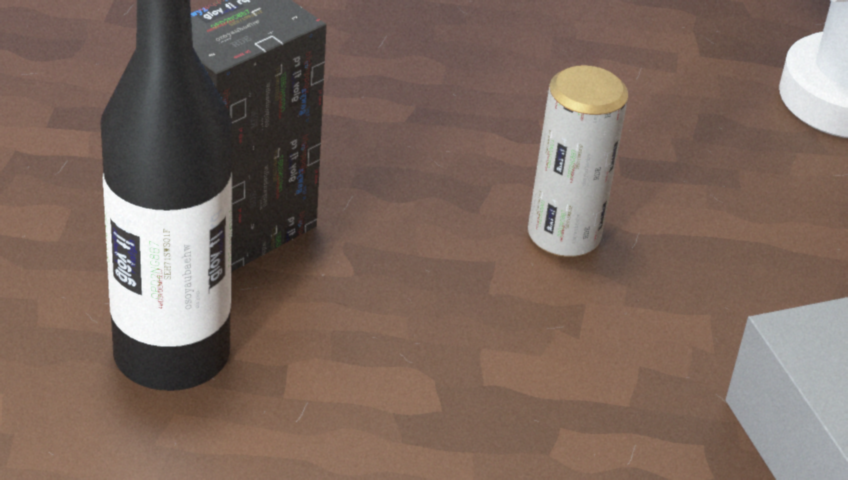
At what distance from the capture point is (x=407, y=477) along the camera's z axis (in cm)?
107.9

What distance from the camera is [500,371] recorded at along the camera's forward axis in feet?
3.79

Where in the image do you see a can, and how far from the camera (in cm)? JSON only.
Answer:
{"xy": [577, 160], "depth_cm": 118.4}

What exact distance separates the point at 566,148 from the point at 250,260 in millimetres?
231

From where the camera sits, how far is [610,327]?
1.20 metres

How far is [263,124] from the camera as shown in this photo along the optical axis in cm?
114.5

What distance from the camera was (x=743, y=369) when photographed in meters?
1.12

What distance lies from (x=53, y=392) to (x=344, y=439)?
0.19m

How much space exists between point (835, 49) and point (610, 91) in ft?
0.91

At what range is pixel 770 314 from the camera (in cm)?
110.2

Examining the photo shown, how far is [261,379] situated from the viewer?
44.58 inches

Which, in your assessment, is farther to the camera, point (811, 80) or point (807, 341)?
point (811, 80)

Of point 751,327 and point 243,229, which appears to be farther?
point 243,229

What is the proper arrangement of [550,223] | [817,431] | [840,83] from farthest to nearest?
[840,83] → [550,223] → [817,431]

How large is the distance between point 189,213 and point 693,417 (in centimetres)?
35.5

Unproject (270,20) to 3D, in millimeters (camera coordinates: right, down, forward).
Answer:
(-99, -142, 1134)

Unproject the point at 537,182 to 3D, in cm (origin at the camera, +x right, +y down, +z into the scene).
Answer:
(7.9, -4.0, 122.3)

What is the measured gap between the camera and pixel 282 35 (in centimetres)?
112.2
